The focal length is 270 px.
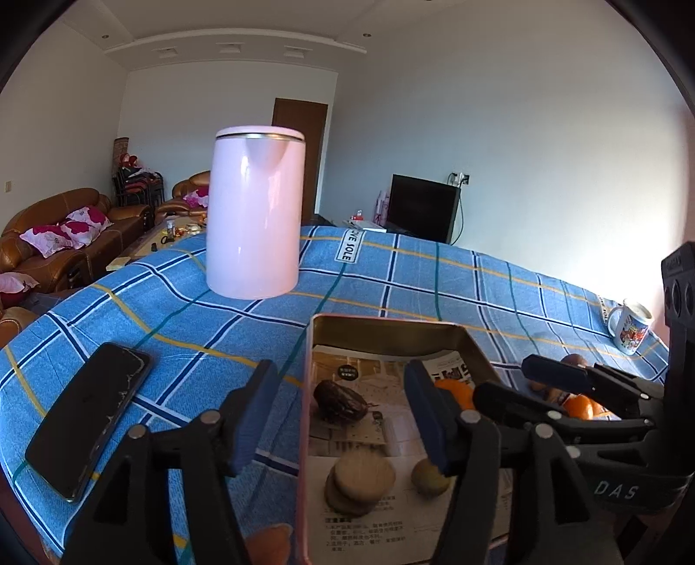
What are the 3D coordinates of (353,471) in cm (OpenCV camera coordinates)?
(0.7, 8.6, 11.1)

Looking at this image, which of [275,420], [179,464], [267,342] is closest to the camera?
[179,464]

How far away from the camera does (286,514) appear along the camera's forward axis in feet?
0.37

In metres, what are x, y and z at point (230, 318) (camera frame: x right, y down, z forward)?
(-0.121, 0.023, 0.275)

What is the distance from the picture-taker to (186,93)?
2.57 meters

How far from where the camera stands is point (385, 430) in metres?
0.18

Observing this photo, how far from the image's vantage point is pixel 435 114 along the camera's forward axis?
66.60 inches

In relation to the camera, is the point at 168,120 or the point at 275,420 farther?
the point at 168,120

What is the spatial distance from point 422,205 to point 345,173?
195.1 centimetres

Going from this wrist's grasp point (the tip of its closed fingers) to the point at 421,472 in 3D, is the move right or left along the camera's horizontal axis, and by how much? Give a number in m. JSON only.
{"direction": "right", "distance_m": 0.051}

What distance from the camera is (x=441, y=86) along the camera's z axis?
1.54 meters

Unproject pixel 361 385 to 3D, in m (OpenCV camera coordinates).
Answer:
(0.018, 0.075, 0.218)

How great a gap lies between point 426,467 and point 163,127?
4556 millimetres

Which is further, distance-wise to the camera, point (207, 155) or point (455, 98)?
point (207, 155)

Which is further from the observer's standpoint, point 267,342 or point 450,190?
point 450,190

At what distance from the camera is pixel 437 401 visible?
8.6 cm

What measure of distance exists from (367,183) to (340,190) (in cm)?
81.4

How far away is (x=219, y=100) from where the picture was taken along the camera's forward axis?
9.383ft

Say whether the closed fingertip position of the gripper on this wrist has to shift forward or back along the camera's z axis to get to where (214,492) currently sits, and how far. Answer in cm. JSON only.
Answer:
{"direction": "back", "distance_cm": 8.5}

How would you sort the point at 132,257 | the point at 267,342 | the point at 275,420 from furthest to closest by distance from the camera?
the point at 132,257 > the point at 267,342 > the point at 275,420

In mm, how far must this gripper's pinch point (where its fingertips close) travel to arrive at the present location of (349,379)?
100

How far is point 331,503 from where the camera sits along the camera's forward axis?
11.6cm

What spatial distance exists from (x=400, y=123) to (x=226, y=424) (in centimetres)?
274.9

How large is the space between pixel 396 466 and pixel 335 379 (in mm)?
93

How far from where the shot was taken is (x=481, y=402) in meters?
0.12

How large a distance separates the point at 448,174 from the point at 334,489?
2.04 m

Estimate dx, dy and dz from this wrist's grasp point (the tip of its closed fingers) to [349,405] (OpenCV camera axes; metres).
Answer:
(0.007, 0.037, 0.035)
